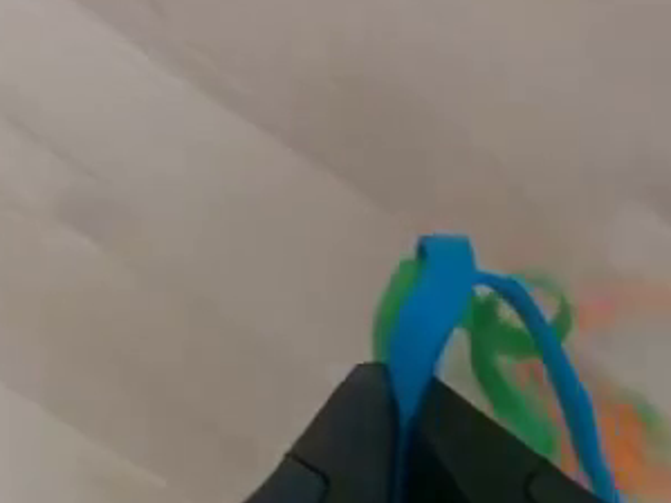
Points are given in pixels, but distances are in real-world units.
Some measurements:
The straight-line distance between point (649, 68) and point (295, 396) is 12 centimeters.
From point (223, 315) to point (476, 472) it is 12 centimeters.
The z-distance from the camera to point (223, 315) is 19 centimeters.
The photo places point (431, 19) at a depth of 17 centimeters.
